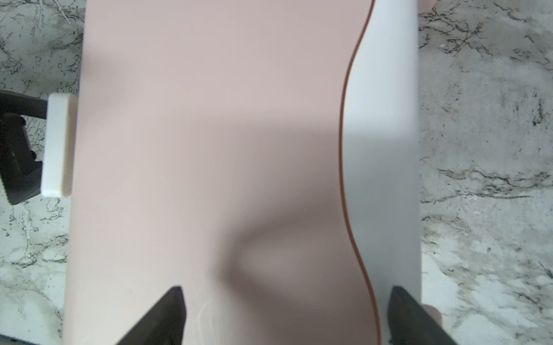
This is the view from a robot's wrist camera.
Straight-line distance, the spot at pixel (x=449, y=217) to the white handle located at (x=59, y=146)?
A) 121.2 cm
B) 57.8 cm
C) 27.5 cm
C) 27.5 cm

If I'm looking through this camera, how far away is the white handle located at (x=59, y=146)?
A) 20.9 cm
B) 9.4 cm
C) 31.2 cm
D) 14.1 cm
D) 14.1 cm

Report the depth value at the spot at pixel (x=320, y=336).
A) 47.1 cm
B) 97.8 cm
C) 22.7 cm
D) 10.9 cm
D) 10.9 cm

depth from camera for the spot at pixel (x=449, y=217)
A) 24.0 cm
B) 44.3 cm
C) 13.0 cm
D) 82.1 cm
A) 24.0 cm

